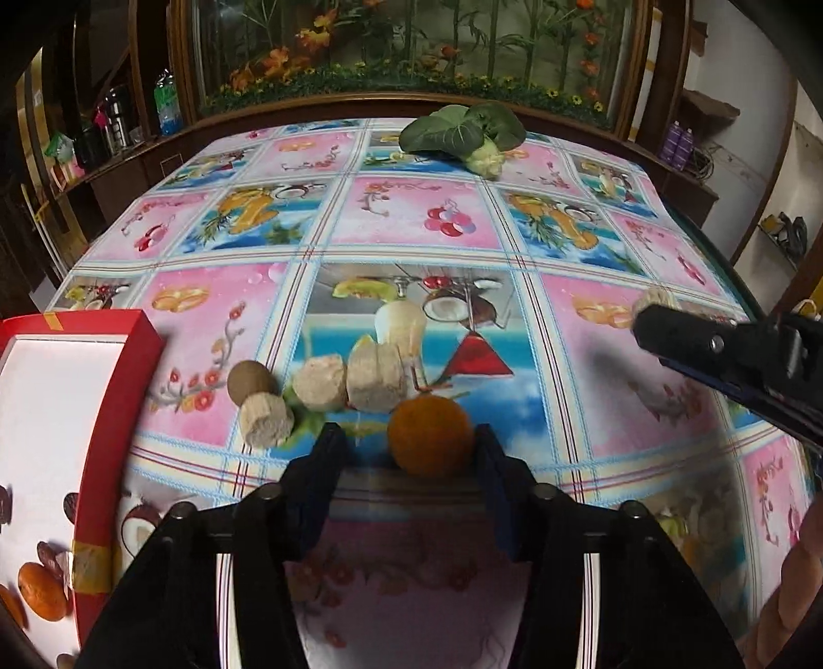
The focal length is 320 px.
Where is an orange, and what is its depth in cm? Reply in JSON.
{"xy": [430, 435], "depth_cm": 10.2}
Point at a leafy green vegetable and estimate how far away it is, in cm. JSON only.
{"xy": [463, 134], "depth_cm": 27.5}
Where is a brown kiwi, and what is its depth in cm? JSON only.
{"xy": [251, 381], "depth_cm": 11.9}
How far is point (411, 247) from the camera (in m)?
0.206
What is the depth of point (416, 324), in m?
0.165
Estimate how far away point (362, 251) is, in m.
0.201
